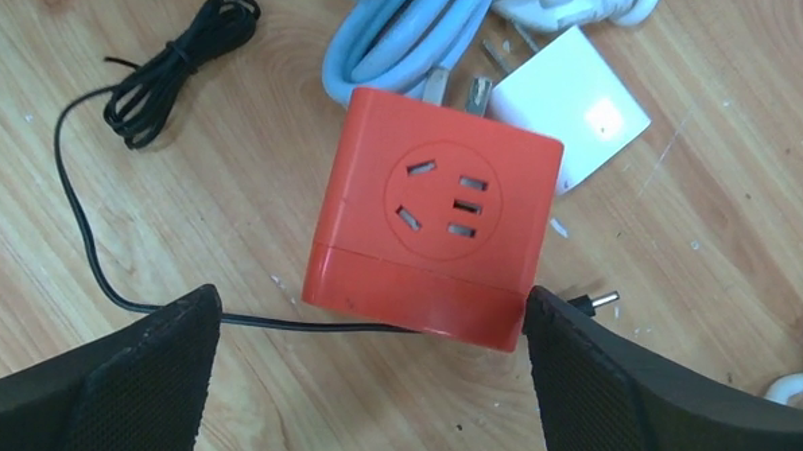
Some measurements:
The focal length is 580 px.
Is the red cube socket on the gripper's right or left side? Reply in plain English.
That's right.
